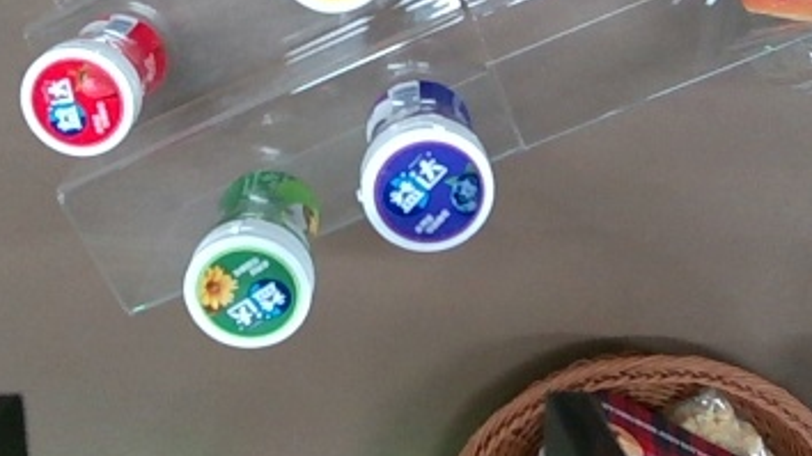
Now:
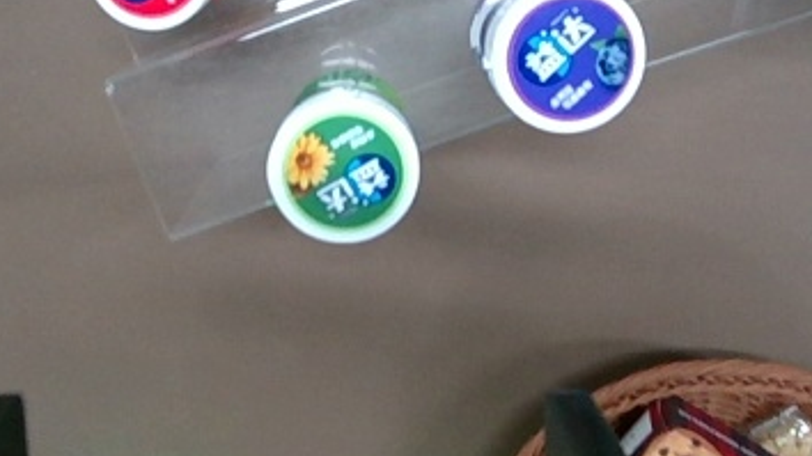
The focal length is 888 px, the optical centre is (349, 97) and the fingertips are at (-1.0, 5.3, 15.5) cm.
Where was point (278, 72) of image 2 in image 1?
[204, 173]
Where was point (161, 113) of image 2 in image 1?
[107, 213]
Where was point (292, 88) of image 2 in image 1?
[217, 185]
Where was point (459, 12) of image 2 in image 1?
[358, 111]
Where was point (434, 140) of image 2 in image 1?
[344, 221]
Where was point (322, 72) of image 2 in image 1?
[242, 170]
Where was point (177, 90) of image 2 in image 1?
[118, 193]
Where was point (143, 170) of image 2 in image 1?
[98, 261]
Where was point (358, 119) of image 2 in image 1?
[254, 252]
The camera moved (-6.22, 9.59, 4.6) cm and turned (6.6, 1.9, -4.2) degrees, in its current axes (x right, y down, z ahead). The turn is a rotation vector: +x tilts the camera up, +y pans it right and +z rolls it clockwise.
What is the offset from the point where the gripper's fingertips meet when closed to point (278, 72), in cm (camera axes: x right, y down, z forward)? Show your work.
Same point in image 1: (204, 173)
Lens distortion: small
Without the rotation = (204, 173) rotated by (-6.6, -1.9, 4.2) degrees = (162, 266)
Shift in y = 266 − 72 = 194 px
Pixels from centre = 266 − 97 = 169 px
Depth = (focal length × move down − pixels from centre × move ahead) ÷ shift = (888 × 9.59 − 169 × 4.6) ÷ 194 = (8515.92 − 777.4) ÷ 194 = 7738.52 ÷ 194 = 39.9 cm
Right of the camera = (x − centre x) × depth ÷ focal length = (278 − 349) × 39.9 ÷ 888 = -3.2 cm
Down from the camera = (y − centre y) × depth ÷ focal length = (72 − 97) × 39.9 ÷ 888 = -1.1 cm
From the fingertips = (right, down, depth) − fingertips = (-3.2, -1.1, 39.9) − (-1.0, 5.3, 15.5) = (-2.2, -6.4, 24.4) cm
Would the fingertips close on that exact spot? no
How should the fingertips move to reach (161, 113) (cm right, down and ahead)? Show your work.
Same point in image 1: (107, 213)
Lens distortion: small
Without the rotation = (107, 213) rotated by (-6.6, -1.9, 4.2) degrees = (58, 301)
Shift in y = 301 − 113 = 188 px
Pixels from centre = 301 − 97 = 204 px
Depth = (focal length × move down − pixels from centre × move ahead) ÷ shift = (888 × 9.59 − 204 × 4.6) ÷ 188 = (8515.92 − 938.4) ÷ 188 = 7577.52 ÷ 188 = 40.3 cm
Right of the camera = (x − centre x) × depth ÷ focal length = (161 − 349) × 40.3 ÷ 888 = -8.5 cm
Down from the camera = (y − centre y) × depth ÷ focal length = (113 − 97) × 40.3 ÷ 888 = 0.7 cm
From the fingertips = (right, down, depth) − fingertips = (-8.5, 0.7, 40.3) − (-1.0, 5.3, 15.5) = (-7.5, -4.6, 24.8) cm
Would the fingertips close on that exact spot? no
